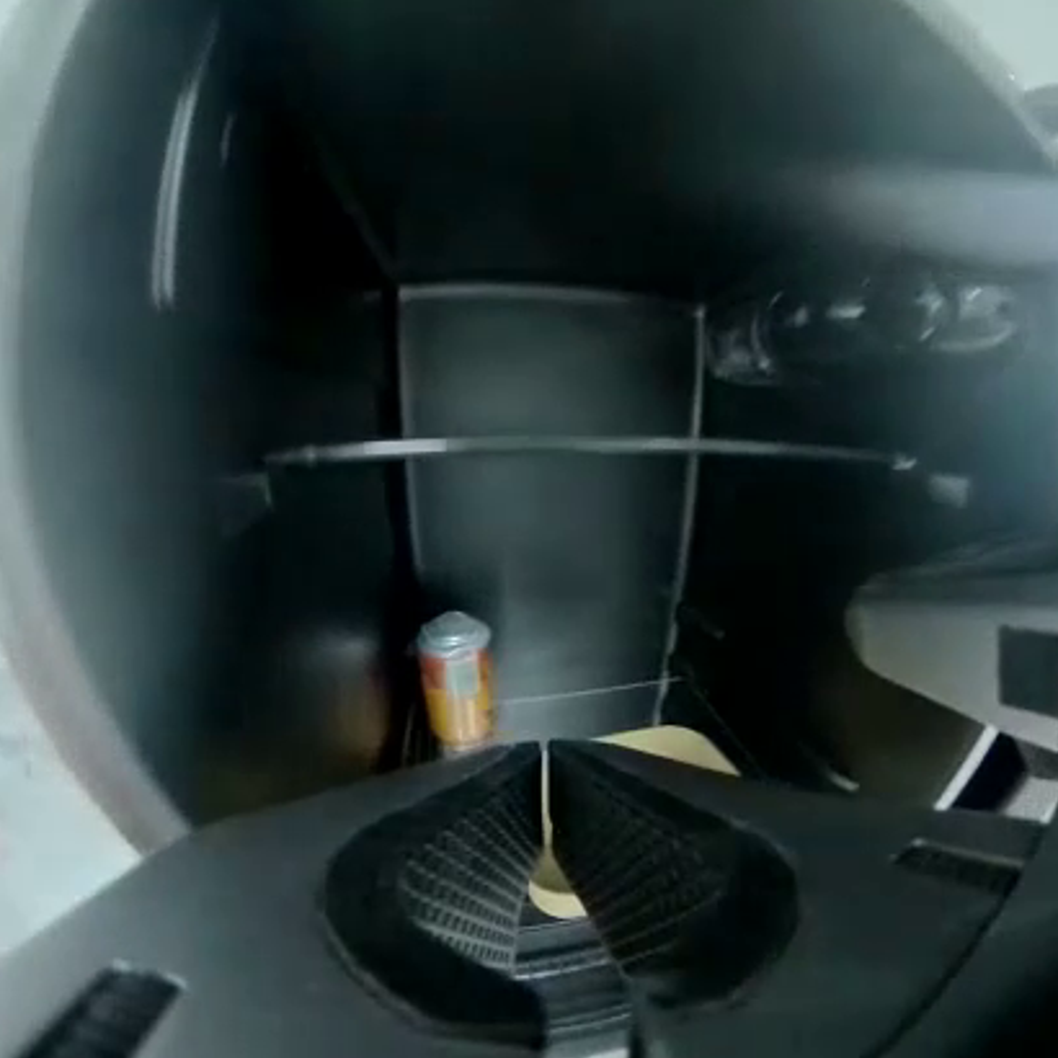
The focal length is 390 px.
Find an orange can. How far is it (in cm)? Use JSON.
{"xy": [455, 677], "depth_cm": 30.1}
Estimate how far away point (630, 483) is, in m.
0.370
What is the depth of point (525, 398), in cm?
33.0
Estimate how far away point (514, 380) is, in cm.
32.4
